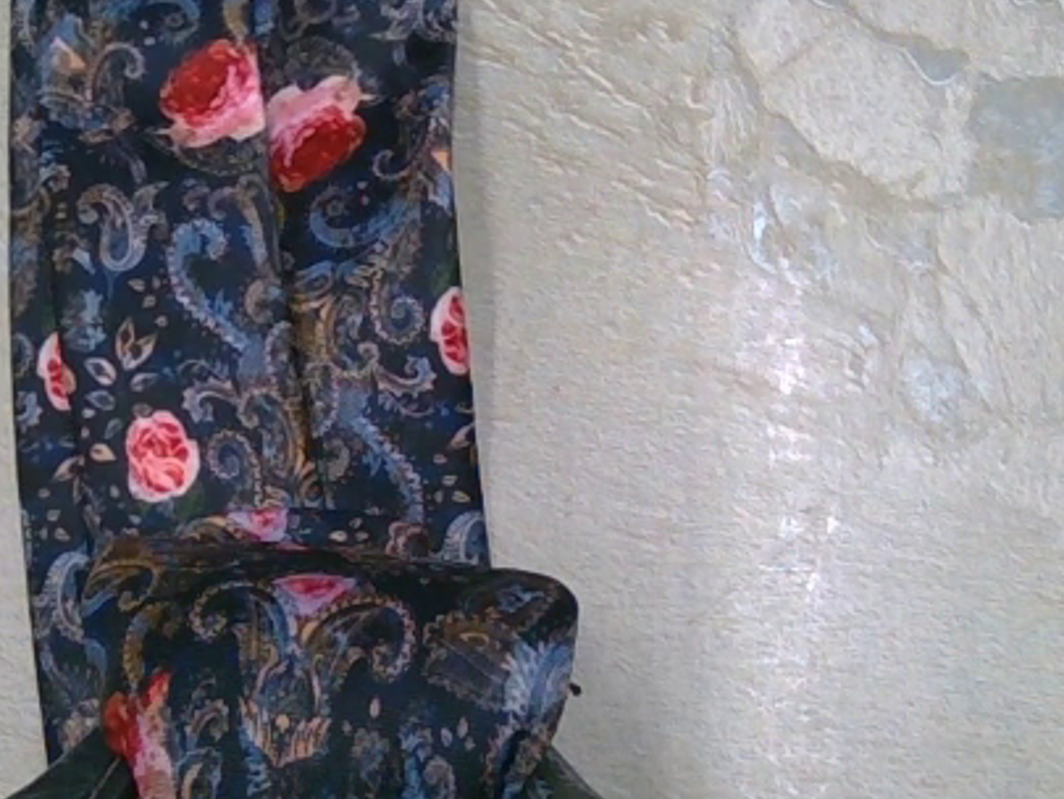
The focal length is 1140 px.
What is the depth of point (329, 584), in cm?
12.0
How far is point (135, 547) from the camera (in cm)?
14.4
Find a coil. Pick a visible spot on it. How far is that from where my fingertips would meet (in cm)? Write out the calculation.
Where the fingertips would meet: at (333, 720), depth ≈ 14.8 cm
Coil: at (327, 792), depth ≈ 11.0 cm
Forward = object depth − fingertip depth = 11.0 − 14.8 = -3.8 cm
Right of the fingertips ≈ 0.1 cm
Down from the fingertips ≈ 0.1 cm
Straight-line distance = √(forward² + right² + down²) = √((-3.8)² + 0.1² + 0.1²) = 3.8 cm
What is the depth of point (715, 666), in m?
0.16
